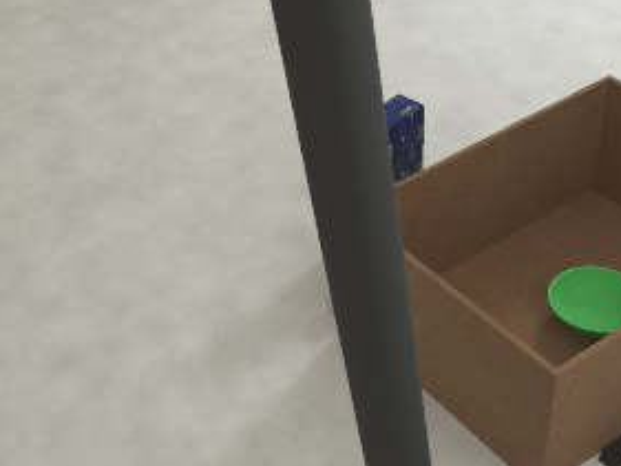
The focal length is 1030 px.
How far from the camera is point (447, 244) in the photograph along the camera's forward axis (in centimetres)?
122.9

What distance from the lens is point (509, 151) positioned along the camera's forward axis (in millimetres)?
1207

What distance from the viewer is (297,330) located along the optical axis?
1197mm

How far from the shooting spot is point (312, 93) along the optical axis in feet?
1.656

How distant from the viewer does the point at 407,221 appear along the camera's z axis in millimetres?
1160

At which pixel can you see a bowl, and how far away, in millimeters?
[595, 301], 1199 millimeters

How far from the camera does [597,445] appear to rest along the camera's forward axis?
1035 millimetres
